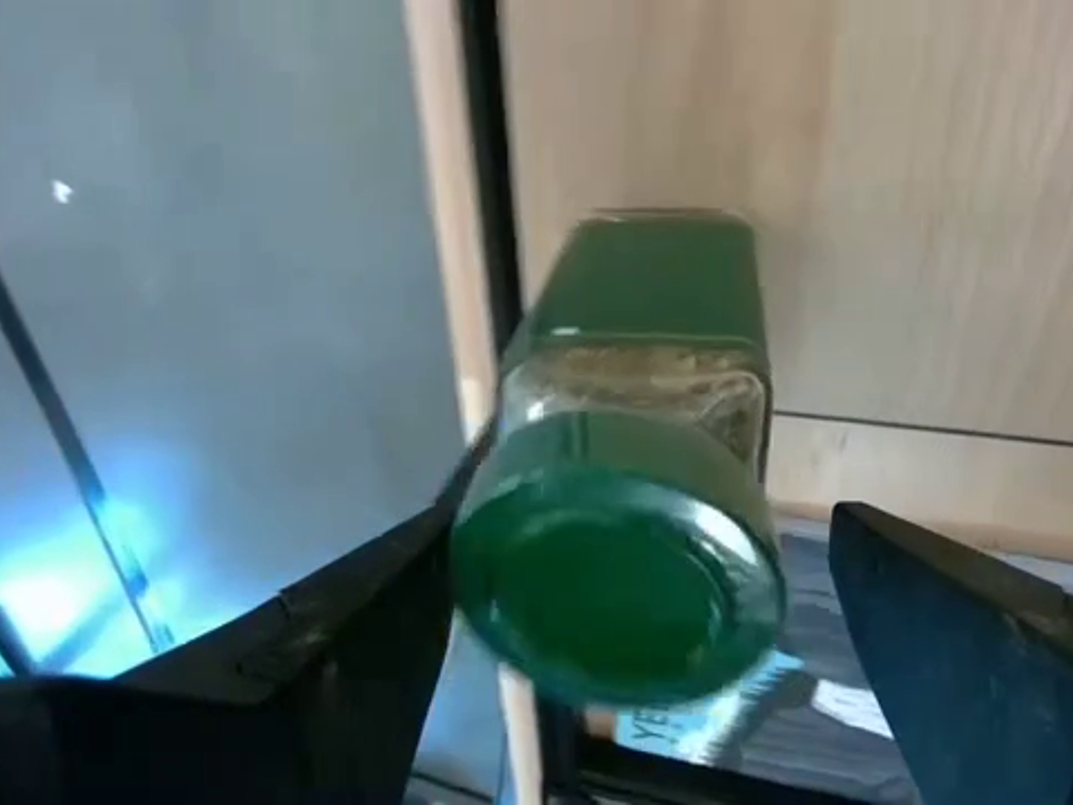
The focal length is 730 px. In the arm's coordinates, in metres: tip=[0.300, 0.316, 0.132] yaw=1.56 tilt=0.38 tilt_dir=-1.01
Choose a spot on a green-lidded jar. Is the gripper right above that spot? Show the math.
Green-lidded jar: at (615, 540)
Going straight down, the gripper lands at: (651, 534)
Error right in the image ≈ 0.001 m
Error up in the image ≈ 0.020 m
Image right, in the arm's axes = (cos(yaw), sin(yaw)) = (cos(1.56), sin(1.56)) = (0.011, 1.000)
Image up, in the arm's axes = (-sin(yaw), cos(yaw)) = (-1.000, 0.011)
Move = error right · image right + error up · image up = 0.001 · (0.011, 1.000) + 0.020 · (-1.000, 0.011) = (-0.020, 0.001) m
Goal = tip + move = (0.300, 0.316) + (-0.020, 0.001) = (0.280, 0.317) m
Length of the move = √((-0.020)² + 0.001²) = 0.02002 m
Lined up (within 0.02 m)? 0.02002 ≥ 0.02, so no
